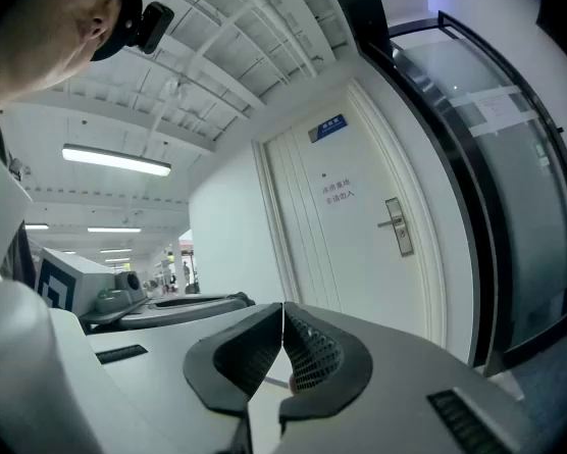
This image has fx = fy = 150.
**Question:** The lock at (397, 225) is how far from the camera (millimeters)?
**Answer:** 735

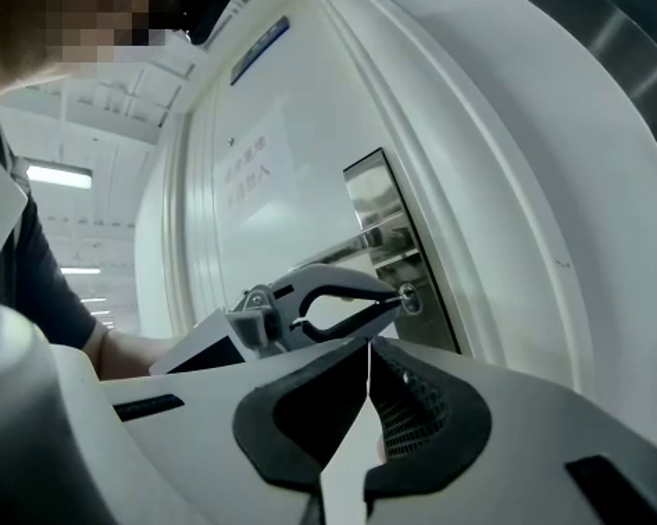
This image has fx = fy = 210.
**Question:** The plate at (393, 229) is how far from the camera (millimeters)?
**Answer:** 248

